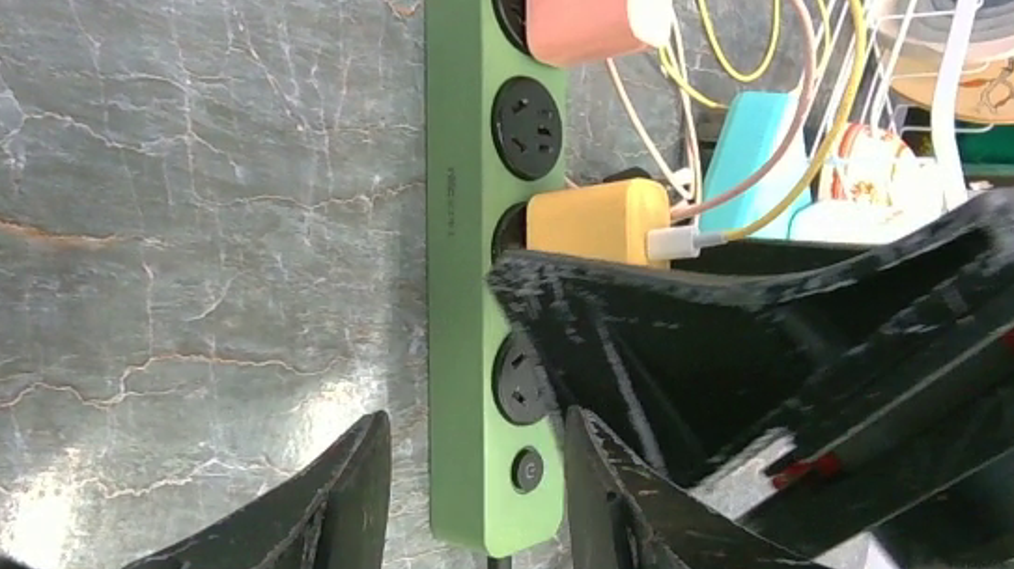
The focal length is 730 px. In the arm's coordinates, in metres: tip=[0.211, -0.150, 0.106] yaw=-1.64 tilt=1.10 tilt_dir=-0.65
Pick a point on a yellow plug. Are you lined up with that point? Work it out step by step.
Yellow plug: pixel (600, 222)
Where the gripper would land, going straight down: (232, 397)
Error right in the image ≈ 0.097 m
Error up in the image ≈ 0.054 m
Image right, in the arm's axes = (cos(yaw), sin(yaw)) = (cos(-1.64), sin(-1.64)) = (-0.069, -0.998)
Image up, in the arm's axes = (-sin(yaw), cos(yaw)) = (0.998, -0.069)
Move = error right * image right + error up * image up = 0.097 * (-0.069, -0.998) + 0.054 * (0.998, -0.069) = (0.047, -0.101) m
New position = tip + move = (0.211, -0.150) + (0.047, -0.101) = (0.258, -0.251) m
Length of the move = sqrt(0.047^2 + (-0.101)^2) = 0.111 m
Lined up (within 0.02 m)? 0.111 >= 0.02, so no
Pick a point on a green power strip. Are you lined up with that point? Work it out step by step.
Green power strip: pixel (480, 450)
Where the gripper would land, going straight down: (232, 397)
Error right in the image ≈ 0.082 m
Error up in the image ≈ -0.024 m
Image right, in the arm's axes = (cos(yaw), sin(yaw)) = (cos(-1.64), sin(-1.64)) = (-0.069, -0.998)
Image up, in the arm's axes = (-sin(yaw), cos(yaw)) = (0.998, -0.069)
Move = error right * image right + error up * image up = 0.082 * (-0.069, -0.998) + (-0.024) * (0.998, -0.069) = (-0.030, -0.080) m
New position = tip + move = (0.211, -0.150) + (-0.030, -0.080) = (0.181, -0.230) m
Length of the move = sqrt((-0.030)^2 + (-0.080)^2) = 0.085 m
Lined up (within 0.02 m)? 0.085 >= 0.02, so no
